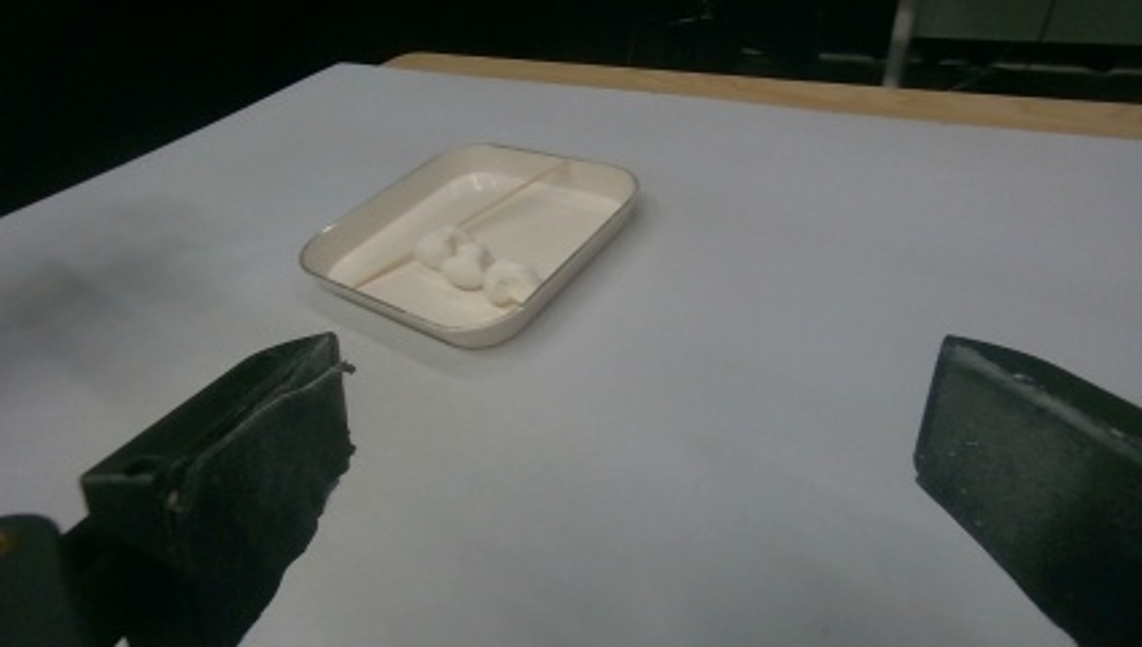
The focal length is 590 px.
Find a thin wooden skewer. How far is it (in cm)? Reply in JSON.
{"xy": [386, 270], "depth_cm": 32.3}
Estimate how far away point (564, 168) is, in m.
0.357
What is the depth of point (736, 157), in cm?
36.1
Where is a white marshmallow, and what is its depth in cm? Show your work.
Location: (513, 279)
Endpoints: (490, 299), (525, 265)
Apparent size = √((525 − 490)² + (299 − 265)²) = 49 px
Actual size ≈ 2.3 cm
Depth = focal length × actual size / apparent size = 590 × 2.3 / 49 = 27.7 cm
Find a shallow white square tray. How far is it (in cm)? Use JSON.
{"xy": [537, 203], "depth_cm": 35.4}
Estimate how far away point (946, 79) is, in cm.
162.3
